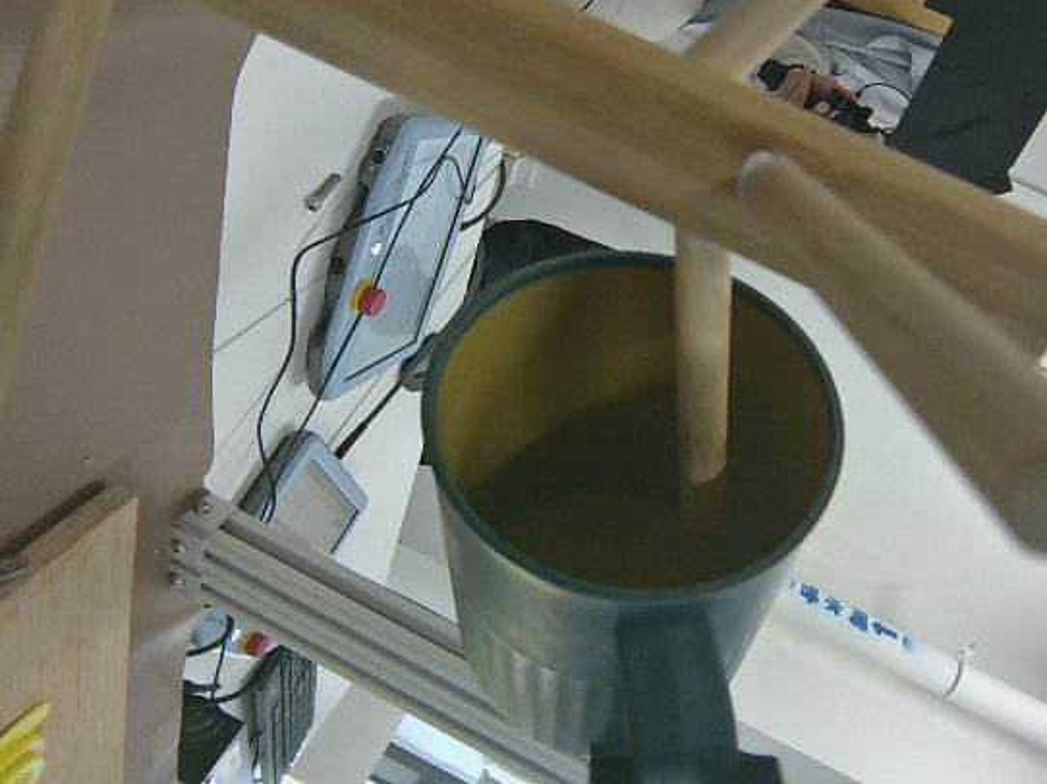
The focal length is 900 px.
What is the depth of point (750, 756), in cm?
12.8
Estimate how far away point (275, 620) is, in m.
0.541
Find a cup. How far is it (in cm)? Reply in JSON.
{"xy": [611, 618], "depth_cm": 14.1}
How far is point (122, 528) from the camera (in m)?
0.457
